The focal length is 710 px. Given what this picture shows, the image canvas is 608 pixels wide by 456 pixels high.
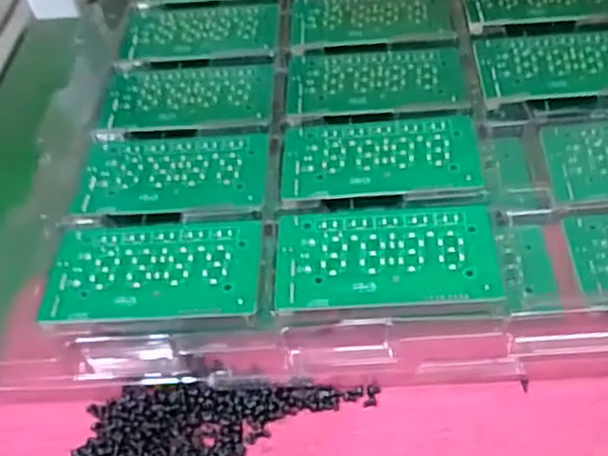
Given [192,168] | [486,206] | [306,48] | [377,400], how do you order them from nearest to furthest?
[377,400] < [486,206] < [192,168] < [306,48]

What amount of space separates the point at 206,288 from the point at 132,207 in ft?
0.238

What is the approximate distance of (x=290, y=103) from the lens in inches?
16.91

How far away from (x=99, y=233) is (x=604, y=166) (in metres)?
0.275

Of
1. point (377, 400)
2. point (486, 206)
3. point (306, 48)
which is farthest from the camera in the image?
point (306, 48)

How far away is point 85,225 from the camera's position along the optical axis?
0.382 metres

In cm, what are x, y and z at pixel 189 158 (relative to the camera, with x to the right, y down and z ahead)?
(-6.5, -4.0, 41.0)

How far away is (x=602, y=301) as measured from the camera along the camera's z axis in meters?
0.327

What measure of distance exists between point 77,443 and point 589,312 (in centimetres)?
24.6

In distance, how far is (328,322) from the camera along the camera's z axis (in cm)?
33.6

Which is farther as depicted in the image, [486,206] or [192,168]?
[192,168]

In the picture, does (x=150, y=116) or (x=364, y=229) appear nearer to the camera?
(x=364, y=229)

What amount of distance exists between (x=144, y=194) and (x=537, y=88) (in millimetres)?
233

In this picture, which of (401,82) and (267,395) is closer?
(267,395)

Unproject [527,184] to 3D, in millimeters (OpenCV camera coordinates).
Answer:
(122, -24, 383)

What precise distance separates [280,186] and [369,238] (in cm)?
6.2

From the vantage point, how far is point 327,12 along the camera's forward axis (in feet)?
1.610

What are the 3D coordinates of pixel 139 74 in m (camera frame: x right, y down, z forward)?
(-0.106, -0.099, 0.469)

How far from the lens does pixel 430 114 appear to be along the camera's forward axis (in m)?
0.409

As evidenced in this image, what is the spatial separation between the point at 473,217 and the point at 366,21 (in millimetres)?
188

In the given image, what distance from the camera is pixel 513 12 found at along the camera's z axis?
0.453 m

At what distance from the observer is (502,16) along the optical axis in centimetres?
45.3

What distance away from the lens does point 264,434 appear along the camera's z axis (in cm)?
32.1
